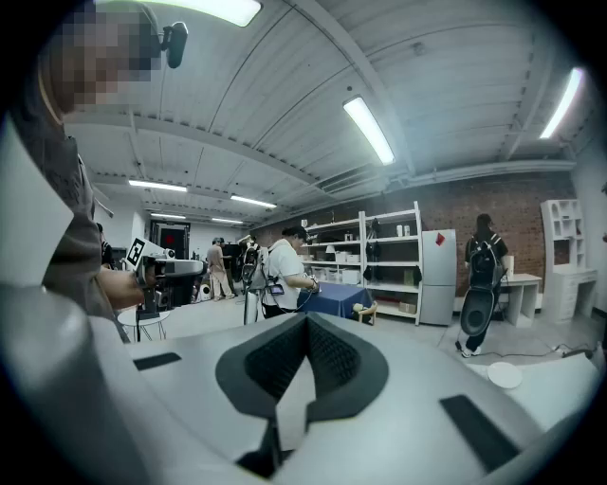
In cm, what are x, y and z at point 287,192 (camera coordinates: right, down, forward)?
(-54.9, -140.8, 384.5)

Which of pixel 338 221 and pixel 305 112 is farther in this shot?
pixel 338 221

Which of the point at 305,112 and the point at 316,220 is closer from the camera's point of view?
the point at 305,112

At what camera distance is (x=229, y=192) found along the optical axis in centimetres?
358.5

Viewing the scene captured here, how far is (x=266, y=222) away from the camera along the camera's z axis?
6.299 meters

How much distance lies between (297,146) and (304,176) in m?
0.855

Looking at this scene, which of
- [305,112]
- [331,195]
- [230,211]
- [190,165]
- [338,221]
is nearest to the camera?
[305,112]

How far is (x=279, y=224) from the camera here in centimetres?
579.1

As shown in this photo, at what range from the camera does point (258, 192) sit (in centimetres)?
374.7

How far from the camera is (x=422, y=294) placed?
1845 millimetres

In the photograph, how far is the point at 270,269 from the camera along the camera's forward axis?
130.0cm

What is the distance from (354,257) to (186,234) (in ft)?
24.006

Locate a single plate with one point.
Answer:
(503, 376)

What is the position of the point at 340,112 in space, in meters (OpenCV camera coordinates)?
(0.409, -1.612, 1.374)

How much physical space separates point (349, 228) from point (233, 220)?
4.549 m

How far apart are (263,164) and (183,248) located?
6339 mm

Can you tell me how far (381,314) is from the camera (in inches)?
92.80

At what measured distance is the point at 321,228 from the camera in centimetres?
356.5
